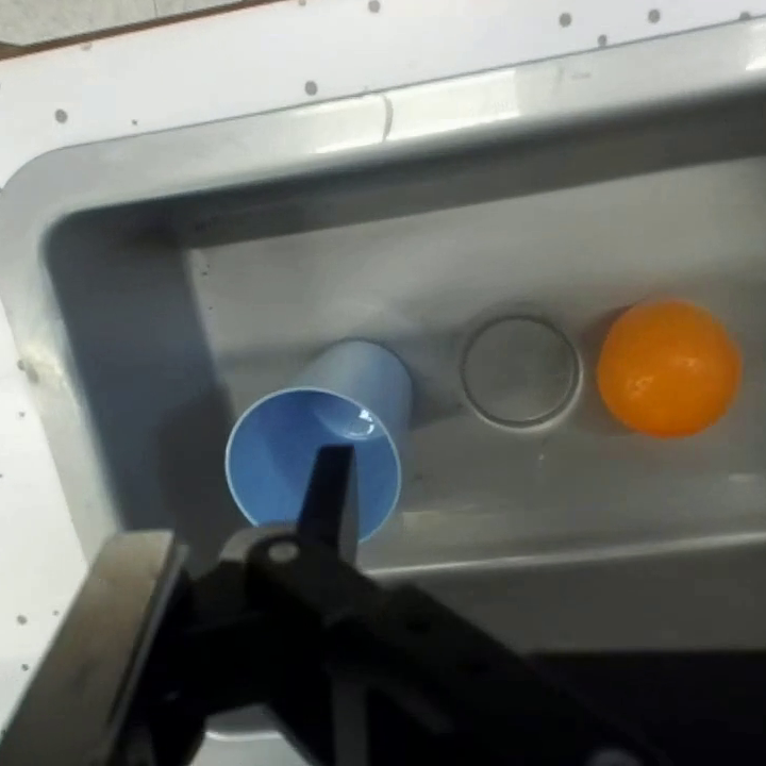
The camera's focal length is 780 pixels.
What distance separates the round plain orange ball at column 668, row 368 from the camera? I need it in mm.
215 mm
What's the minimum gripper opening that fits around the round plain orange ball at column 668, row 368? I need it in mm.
40 mm
